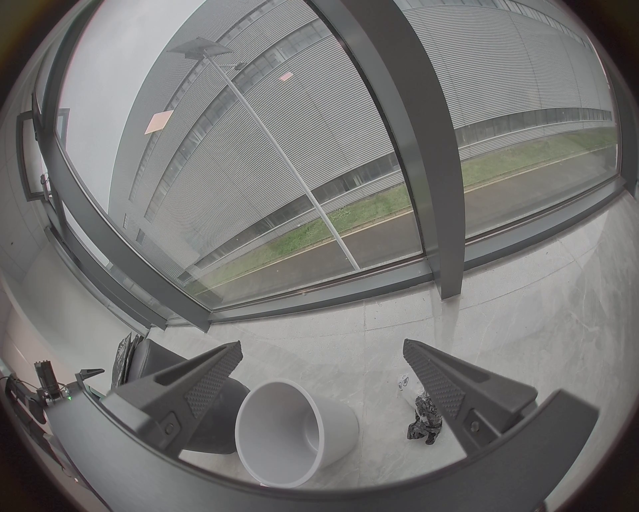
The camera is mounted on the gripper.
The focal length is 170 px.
Which has the lower depth value, the spot at column 259, row 319 or the spot at column 376, row 309?
the spot at column 376, row 309

Which one's further back, the spot at column 355, row 135 or the spot at column 248, row 295?
the spot at column 248, row 295

How distant is the spot at column 259, row 319 from the spot at column 375, row 395? A rough figure will do.
664 millimeters

How far from the camera would you say the spot at column 375, row 395 is? A rough figure will do.
374 millimeters

Looking at this photo, what's the depth of the spot at column 380, row 393? A rough figure will do.
372 millimeters

Depth estimate for the spot at column 306, row 403, please. A rough figure will do.
390 millimeters

